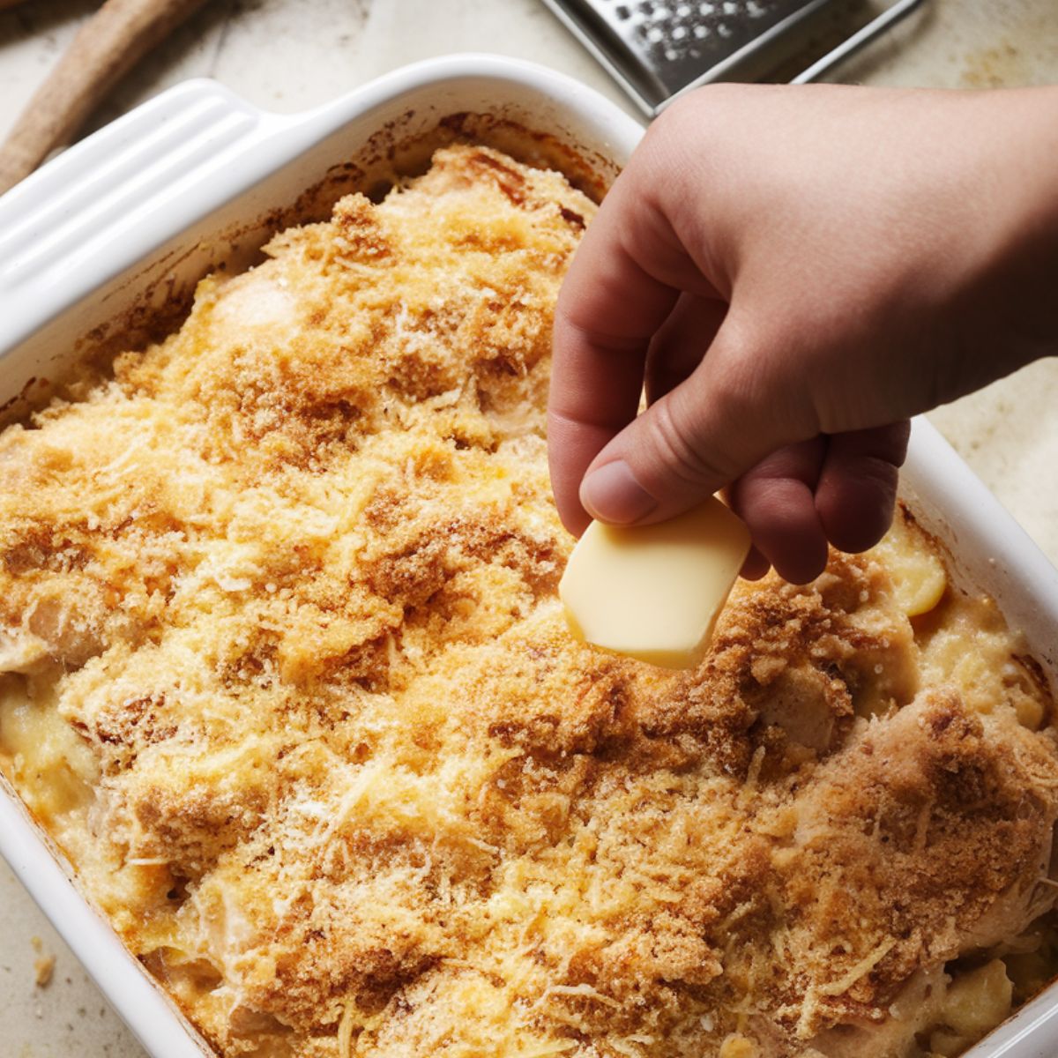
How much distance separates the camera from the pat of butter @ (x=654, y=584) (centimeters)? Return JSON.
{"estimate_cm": 31.0}
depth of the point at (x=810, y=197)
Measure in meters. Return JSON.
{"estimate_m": 0.270}
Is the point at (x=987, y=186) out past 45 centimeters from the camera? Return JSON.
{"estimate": false}
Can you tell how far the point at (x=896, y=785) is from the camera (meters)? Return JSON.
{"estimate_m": 0.327}
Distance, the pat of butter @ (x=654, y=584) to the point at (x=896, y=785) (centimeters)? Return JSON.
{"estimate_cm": 6.4}
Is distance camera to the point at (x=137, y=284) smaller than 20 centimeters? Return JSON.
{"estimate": false}
